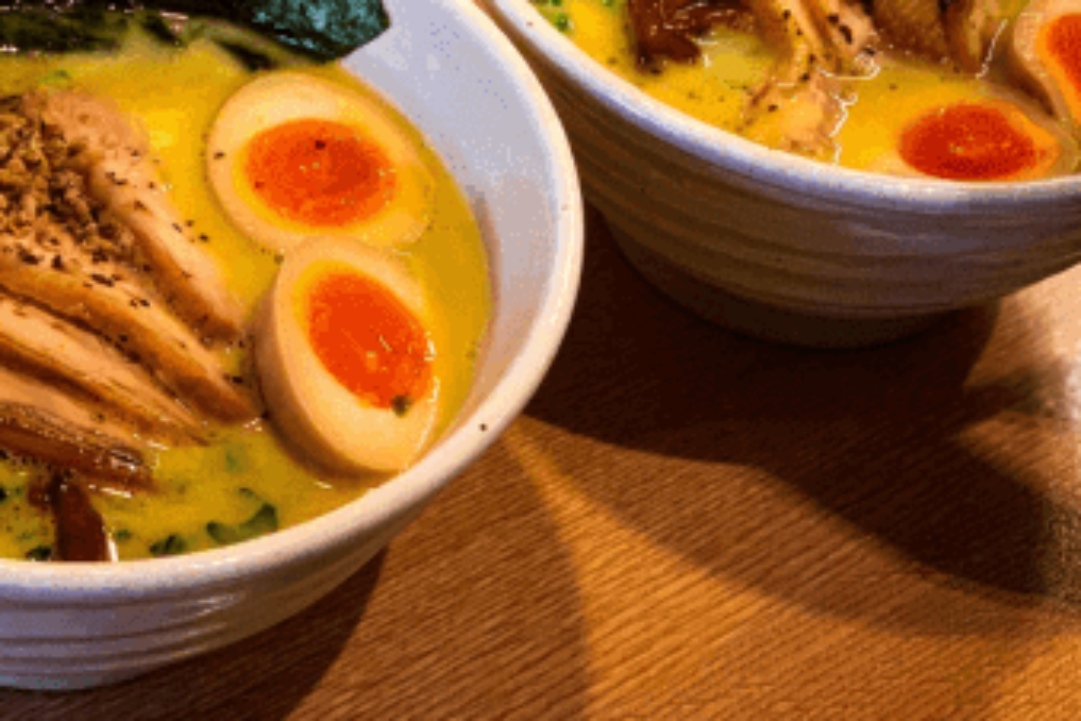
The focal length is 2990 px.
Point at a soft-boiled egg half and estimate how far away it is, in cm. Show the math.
Location: (349, 358)
Opposite edges: (320, 237), (374, 473)
Apparent size = sqrt((374 - 320)^2 + (473 - 237)^2) = 242 px
True size ≈ 5.0 cm
Depth = focal length * true size / apparent size = 2990 * 5.0 / 242 = 61.8 cm
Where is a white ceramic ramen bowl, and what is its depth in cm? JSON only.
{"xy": [94, 598], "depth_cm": 53.4}
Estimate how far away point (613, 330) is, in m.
0.720
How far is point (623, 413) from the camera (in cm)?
70.2
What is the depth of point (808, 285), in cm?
66.2
